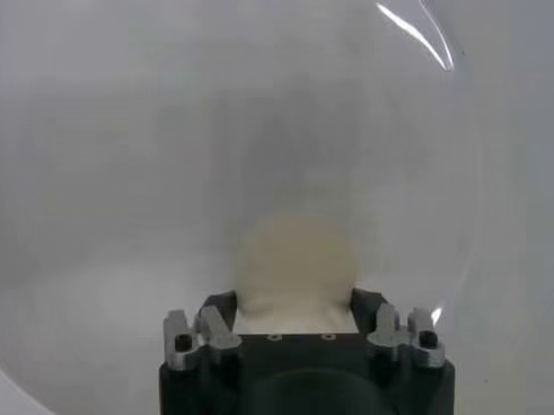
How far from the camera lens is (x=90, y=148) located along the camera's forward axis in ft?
0.672

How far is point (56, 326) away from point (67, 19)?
0.162 metres

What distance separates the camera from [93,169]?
20.6 cm

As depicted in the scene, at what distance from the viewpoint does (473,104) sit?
267 millimetres

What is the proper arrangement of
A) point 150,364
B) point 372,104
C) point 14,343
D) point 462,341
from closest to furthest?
1. point 14,343
2. point 150,364
3. point 372,104
4. point 462,341

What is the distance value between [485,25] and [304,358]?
0.871 ft

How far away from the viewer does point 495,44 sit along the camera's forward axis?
271 millimetres

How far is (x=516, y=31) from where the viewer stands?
0.275 metres

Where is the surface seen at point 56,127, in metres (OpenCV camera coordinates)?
(-0.118, -0.042, 0.198)

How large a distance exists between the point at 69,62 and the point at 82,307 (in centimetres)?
13.3

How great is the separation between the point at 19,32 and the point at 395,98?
21.4 centimetres

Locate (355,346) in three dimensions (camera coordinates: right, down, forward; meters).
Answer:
(0.034, 0.060, 0.157)

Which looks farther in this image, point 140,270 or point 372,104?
point 372,104

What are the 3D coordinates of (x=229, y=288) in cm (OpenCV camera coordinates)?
(-2.9, 5.0, 22.8)

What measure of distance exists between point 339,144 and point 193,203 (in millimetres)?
100

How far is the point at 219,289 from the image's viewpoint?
228 millimetres

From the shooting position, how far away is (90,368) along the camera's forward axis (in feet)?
0.663

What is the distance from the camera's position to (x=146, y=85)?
0.210 m

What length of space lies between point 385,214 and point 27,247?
0.704 feet

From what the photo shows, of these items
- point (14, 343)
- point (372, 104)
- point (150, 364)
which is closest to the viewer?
point (14, 343)

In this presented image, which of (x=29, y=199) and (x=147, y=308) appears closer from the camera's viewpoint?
(x=29, y=199)

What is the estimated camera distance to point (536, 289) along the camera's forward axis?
293 mm

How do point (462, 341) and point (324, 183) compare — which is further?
point (462, 341)
